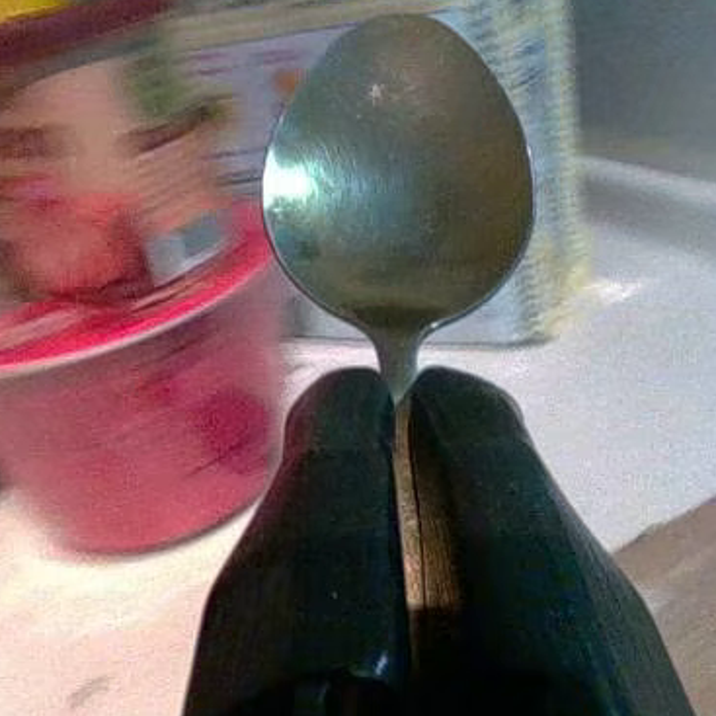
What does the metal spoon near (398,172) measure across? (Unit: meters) Roughly 0.045 m.
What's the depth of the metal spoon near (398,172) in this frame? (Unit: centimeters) Roughly 12.3 cm.
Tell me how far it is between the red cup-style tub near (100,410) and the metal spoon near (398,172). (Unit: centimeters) Roughly 14.2 cm.
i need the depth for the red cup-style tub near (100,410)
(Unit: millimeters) Roughly 232 mm.
